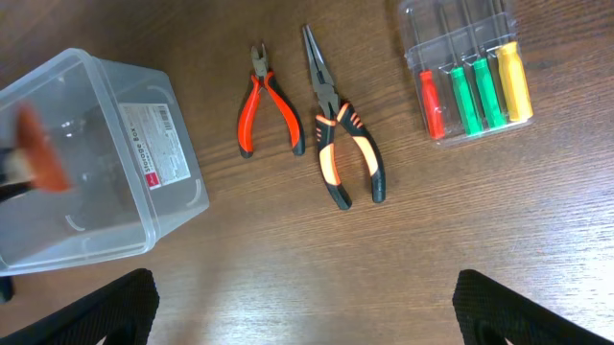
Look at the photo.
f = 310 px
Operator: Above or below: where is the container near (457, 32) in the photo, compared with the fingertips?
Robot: Above
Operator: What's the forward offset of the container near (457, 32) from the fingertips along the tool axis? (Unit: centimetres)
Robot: 17.4 centimetres
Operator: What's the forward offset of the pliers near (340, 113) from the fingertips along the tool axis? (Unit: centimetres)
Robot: 19.3 centimetres
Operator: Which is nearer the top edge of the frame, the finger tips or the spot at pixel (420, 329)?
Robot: The finger tips
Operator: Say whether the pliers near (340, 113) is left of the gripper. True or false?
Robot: False
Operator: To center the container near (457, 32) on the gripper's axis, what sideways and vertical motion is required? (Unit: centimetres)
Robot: 10.9 centimetres right, then 7.0 centimetres up
